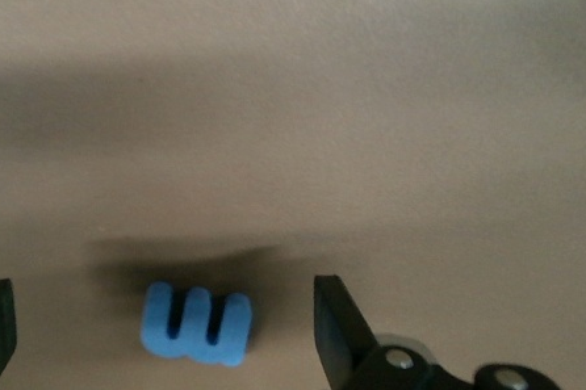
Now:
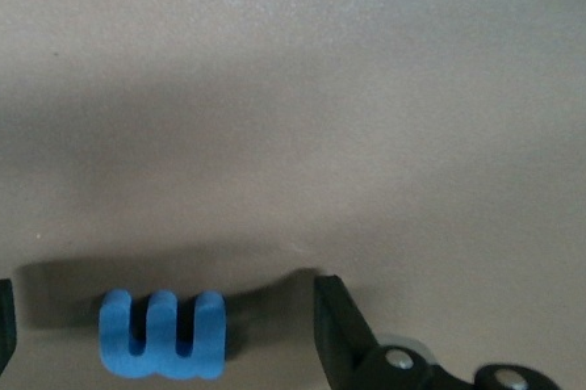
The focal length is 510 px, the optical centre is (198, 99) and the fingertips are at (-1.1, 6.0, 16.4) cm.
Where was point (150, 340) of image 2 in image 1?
[184, 326]
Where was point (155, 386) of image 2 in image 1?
[185, 367]
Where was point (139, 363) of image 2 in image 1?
[173, 345]
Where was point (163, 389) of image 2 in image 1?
[191, 369]
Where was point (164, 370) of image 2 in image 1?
[193, 354]
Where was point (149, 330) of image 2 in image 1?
[185, 318]
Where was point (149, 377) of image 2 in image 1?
[180, 358]
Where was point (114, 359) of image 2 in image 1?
[153, 339]
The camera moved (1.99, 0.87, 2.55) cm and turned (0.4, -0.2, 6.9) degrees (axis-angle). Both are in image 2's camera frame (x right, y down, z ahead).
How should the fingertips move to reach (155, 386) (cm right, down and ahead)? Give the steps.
In image 1: (185, 367)
Lens distortion: small
Without the rotation = (185, 367) rotated by (-0.4, 0.2, -6.9) degrees = (219, 371)
Parallax in x = 219 - 155 = 64 px
Pixels from centre = 219 - 198 = 21 px
Depth = (focal length × move right - pixels from centre × move ahead) / parallax = (510 × 1.99 - 21 × 2.55) / 64 = (1014.9 - 53.55) / 64 = 961.35 / 64 = 15.0 cm
Right of the camera = (x - centre x) × depth / focal length = (155 - 198) × 15.0 / 510 = -1.3 cm
Down from the camera = (y - centre y) × depth / focal length = (386 - 99) × 15.0 / 510 = 8.4 cm
From the fingertips = (right, down, depth) - fingertips = (-1.3, 8.4, 15.0) - (-1.1, 6.0, 16.4) = (-0.2, 2.4, -1.4) cm
Is that point where the fingertips would close? no
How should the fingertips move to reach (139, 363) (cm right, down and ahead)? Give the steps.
In image 1: (173, 345)
Lens distortion: small
Without the rotation = (173, 345) rotated by (-0.4, 0.2, -6.9) degrees = (205, 351)
Parallax in x = 205 - 139 = 66 px
Pixels from centre = 205 - 198 = 7 px
Depth = (focal length × move right - pixels from centre × move ahead) / parallax = (510 × 1.99 - 7 × 2.55) / 66 = (1014.9 - 17.85) / 66 = 997.05 / 66 = 15.1 cm
Right of the camera = (x - centre x) × depth / focal length = (139 - 198) × 15.1 / 510 = -1.7 cm
Down from the camera = (y - centre y) × depth / focal length = (363 - 99) × 15.1 / 510 = 7.8 cm
From the fingertips = (right, down, depth) - fingertips = (-1.7, 7.8, 15.1) - (-1.1, 6.0, 16.4) = (-0.6, 1.8, -1.3) cm
Is that point where the fingertips would close? maybe
